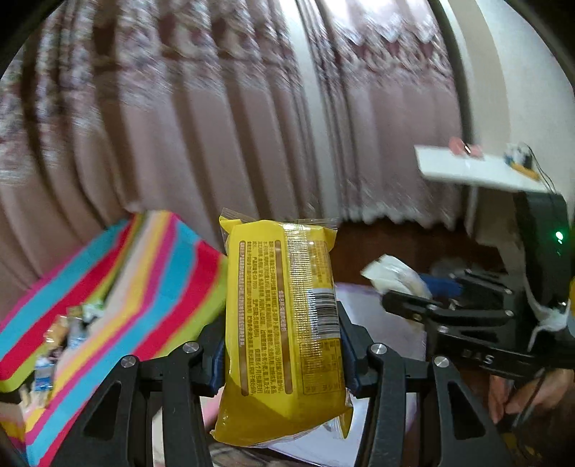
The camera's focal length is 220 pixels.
Please report the distance between the lens and the spot at x=120, y=148. Report lengths in centimeters. Leave out the unit. -> 46.8
I want to know how far the spot at x=208, y=306 is from the camera. Report lengths in centimeters. Leave out the unit. -> 41.3
Determine whether the spot at x=387, y=307 or the spot at x=229, y=337 is closer to the camera. -> spot at x=229, y=337
Checking: how far is the spot at x=124, y=226 from my camera right now? Report lengths in centimeters. Leave out the unit. -> 59.0
How far does the spot at x=102, y=283 lie from the point of view of this shot? Report lengths in centimeters. Leave out the unit. -> 50.0
the depth at the spot at x=287, y=220? Report lengths in centimeters. Leave out the unit. -> 110.2
